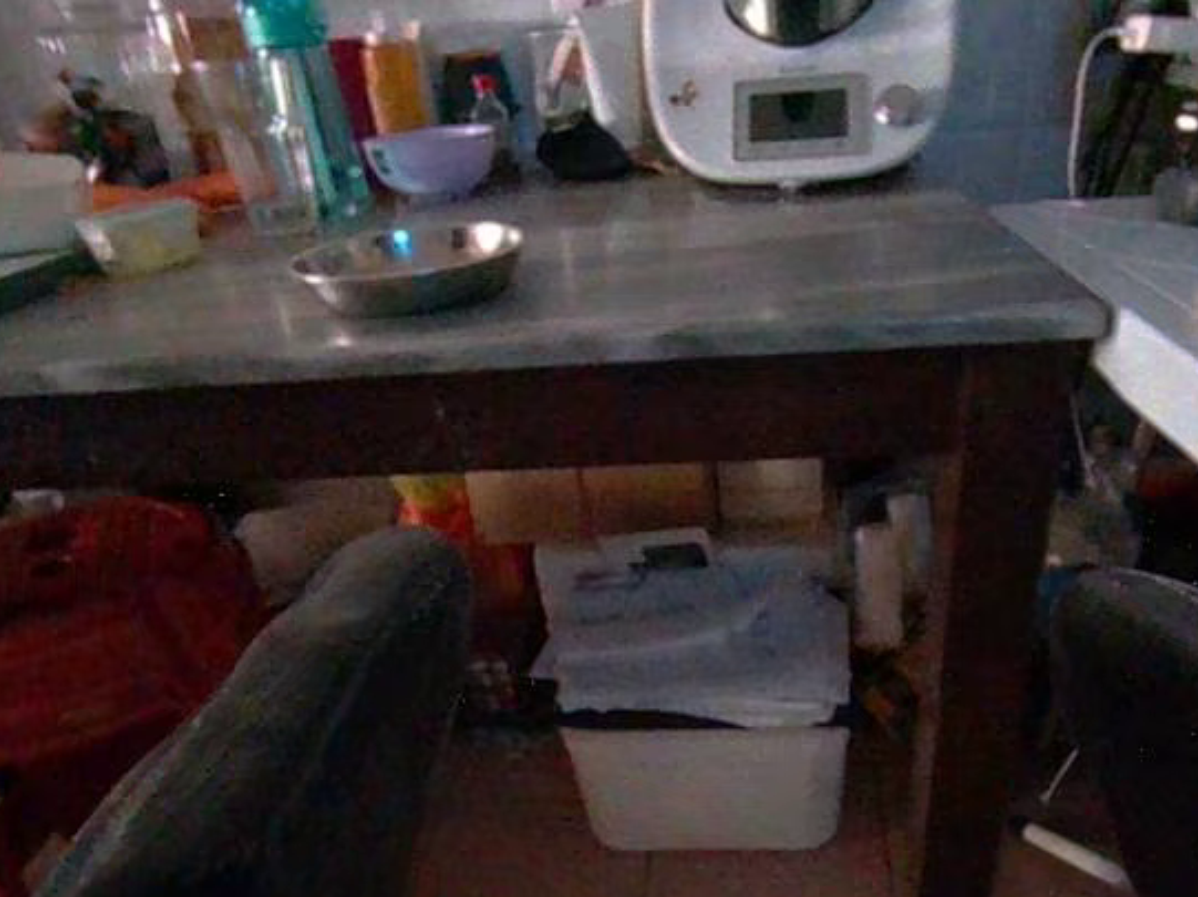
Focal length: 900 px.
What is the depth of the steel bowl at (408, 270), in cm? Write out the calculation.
Actual size ≈ 13.1 cm
Endpoints: (298, 280), (515, 262)
Size in pixels = √((515 - 298)² + (280 - 262)²) = 218 px
Distance from the camera = focal length · actual size / size in pixels = 900 · 13.1 / 218 = 54.1 cm
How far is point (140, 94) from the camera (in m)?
1.010
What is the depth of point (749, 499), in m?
1.116
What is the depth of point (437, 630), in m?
0.088
